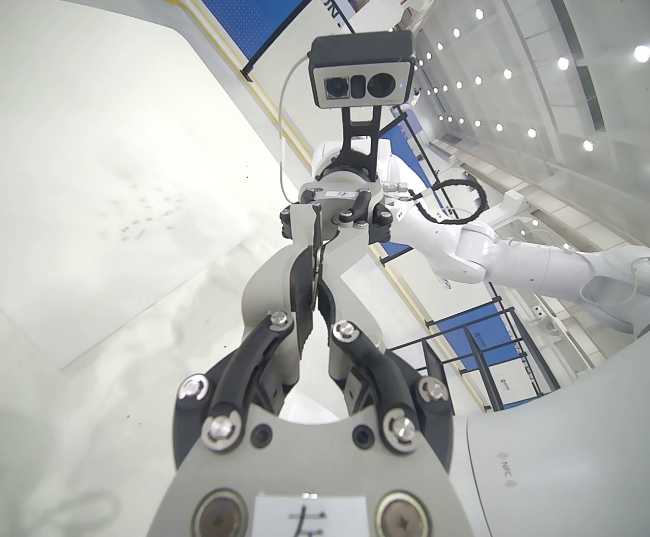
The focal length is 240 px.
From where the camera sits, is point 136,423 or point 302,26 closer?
point 136,423

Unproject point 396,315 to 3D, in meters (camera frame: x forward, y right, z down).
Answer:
(3.850, 1.285, 0.729)

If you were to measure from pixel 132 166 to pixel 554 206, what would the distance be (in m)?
7.318

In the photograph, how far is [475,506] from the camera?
0.278 metres

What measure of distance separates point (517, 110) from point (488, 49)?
1.535 meters

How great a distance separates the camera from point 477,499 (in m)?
0.282

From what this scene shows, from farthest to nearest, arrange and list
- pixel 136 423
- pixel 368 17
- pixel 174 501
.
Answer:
pixel 368 17
pixel 136 423
pixel 174 501

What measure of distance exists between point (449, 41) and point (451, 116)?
187.8 centimetres

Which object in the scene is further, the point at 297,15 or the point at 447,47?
the point at 447,47

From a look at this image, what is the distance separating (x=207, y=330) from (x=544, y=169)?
7.857 m

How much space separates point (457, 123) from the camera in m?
7.164

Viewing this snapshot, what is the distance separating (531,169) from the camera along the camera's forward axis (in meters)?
5.567

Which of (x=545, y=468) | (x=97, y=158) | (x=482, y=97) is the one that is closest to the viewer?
(x=97, y=158)

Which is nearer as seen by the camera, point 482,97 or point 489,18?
point 489,18

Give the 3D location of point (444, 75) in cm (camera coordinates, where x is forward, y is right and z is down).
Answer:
(660.8, 368.0, -554.7)

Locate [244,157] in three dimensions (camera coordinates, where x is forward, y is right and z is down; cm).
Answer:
(49.7, -14.9, -23.1)

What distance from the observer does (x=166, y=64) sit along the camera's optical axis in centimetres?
40.2

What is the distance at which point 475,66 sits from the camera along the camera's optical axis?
18.515 ft

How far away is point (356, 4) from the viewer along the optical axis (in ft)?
17.074

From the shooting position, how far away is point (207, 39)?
2.323 metres

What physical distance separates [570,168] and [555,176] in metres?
0.321

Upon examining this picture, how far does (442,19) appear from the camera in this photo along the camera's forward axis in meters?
5.607

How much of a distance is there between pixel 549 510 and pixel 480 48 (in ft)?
26.920
